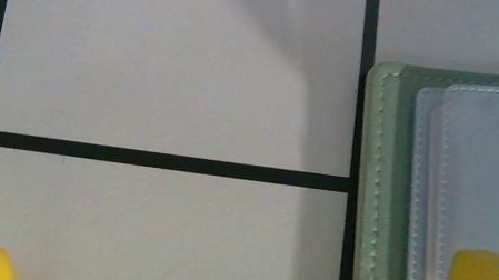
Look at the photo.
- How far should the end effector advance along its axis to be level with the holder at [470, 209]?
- approximately 2.1 cm
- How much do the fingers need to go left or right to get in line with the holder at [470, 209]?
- right 6.2 cm
